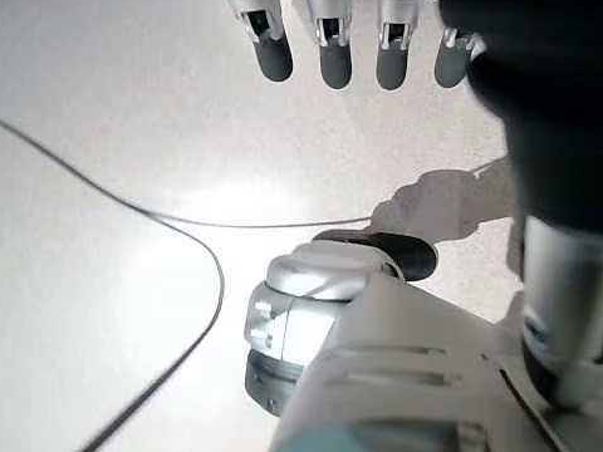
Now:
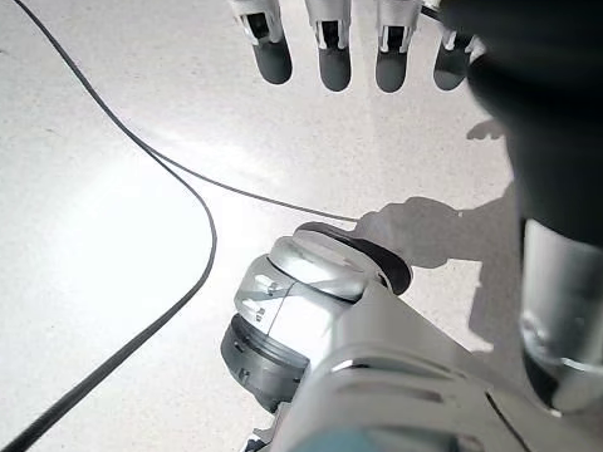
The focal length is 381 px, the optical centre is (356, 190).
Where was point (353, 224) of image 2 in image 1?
[365, 221]
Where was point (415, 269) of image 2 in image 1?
[440, 245]
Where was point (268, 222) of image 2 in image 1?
[281, 246]
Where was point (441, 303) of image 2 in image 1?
[475, 270]
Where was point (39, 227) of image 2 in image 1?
[74, 318]
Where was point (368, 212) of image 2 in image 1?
[380, 203]
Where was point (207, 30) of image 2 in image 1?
[167, 83]
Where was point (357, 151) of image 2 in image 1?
[344, 150]
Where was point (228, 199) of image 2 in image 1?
[231, 236]
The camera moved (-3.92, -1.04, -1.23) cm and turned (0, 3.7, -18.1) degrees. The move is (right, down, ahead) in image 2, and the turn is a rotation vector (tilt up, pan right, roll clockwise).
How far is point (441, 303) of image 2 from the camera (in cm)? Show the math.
Same point in image 1: (475, 270)
Lens distortion: small
Corrected for the turn = (475, 270) rotated by (0, -3.7, 18.1) degrees = (419, 297)
Shift in x = 419 − 441 = -22 px
Pixels from centre = 419 − 356 = 63 px
Depth = (focal length × move right − pixels from centre × move ahead) / shift = (381 × (-3.92) − 63 × (-1.23)) / (-22) = (-1493.52 − (-77.49)) / (-22) = -1416.03 / (-22) = 64.4 cm
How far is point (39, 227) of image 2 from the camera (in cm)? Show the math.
Same point in image 1: (74, 318)
Lens distortion: too large to triangulate
Estimated depth ≈ 60.7 cm
